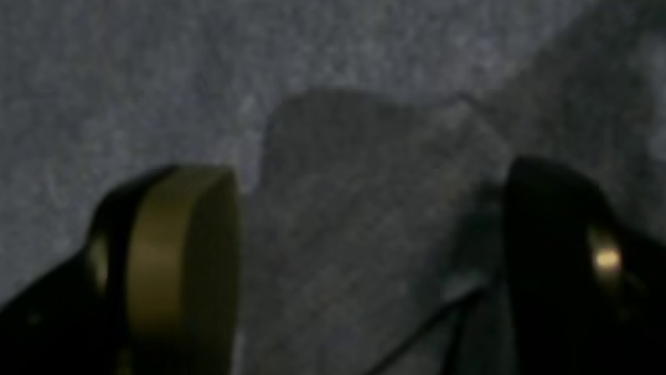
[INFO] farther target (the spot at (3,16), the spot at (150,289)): the spot at (3,16)
